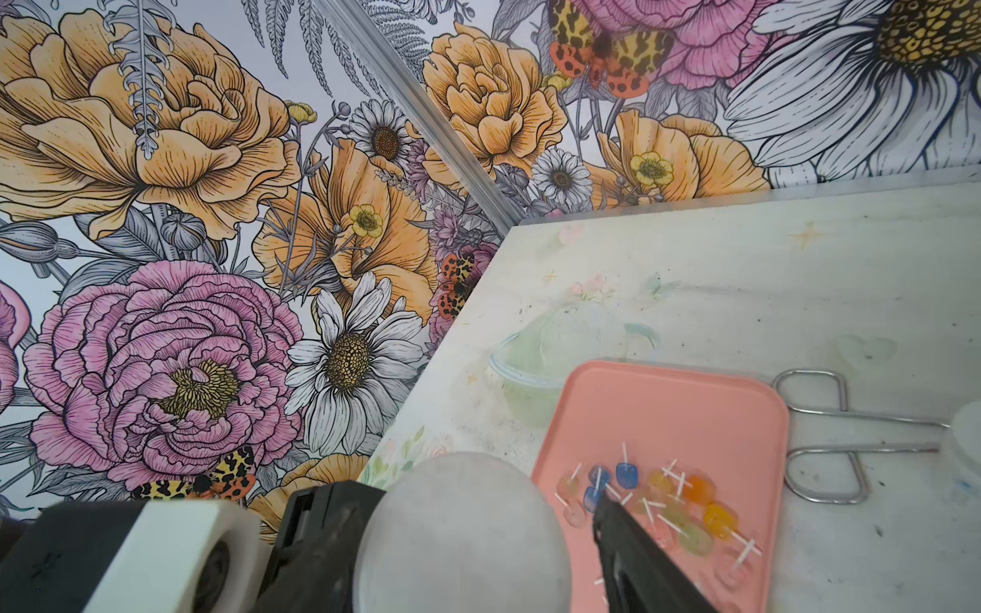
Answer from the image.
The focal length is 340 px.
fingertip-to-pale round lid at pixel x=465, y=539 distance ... 1.8 cm
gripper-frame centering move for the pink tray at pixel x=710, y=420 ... 21.9 cm to the right; 14.0 cm down
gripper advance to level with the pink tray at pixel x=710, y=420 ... 19.5 cm
